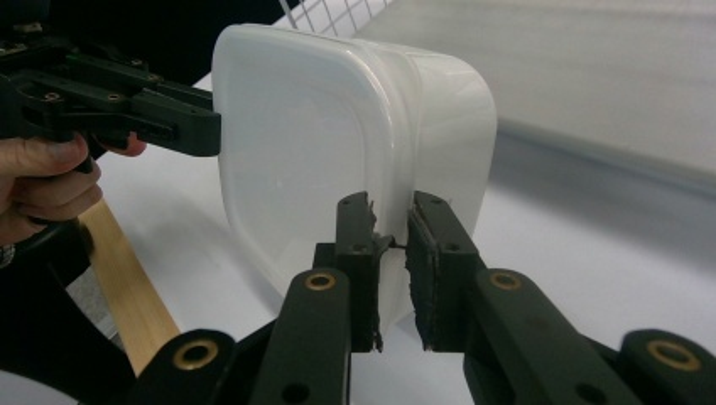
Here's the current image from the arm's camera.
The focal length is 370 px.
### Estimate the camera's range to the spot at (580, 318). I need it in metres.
About 0.170m

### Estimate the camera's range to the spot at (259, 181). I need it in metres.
About 0.191m

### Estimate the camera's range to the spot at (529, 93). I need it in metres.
About 0.245m

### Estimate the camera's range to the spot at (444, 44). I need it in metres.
About 0.315m

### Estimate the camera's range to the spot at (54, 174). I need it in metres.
About 0.186m

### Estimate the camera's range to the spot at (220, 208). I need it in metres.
About 0.307m

